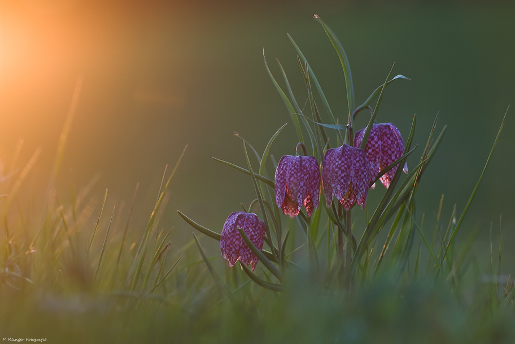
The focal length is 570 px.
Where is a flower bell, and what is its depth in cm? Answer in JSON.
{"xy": [382, 149], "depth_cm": 33.6}
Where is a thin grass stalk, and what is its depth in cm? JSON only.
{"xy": [474, 190], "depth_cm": 32.3}
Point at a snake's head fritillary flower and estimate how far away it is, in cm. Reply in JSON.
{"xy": [345, 176], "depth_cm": 31.1}
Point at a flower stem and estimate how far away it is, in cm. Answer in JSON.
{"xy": [348, 249], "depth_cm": 32.2}
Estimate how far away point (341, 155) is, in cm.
31.5
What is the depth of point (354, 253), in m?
0.327
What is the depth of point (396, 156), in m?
0.335
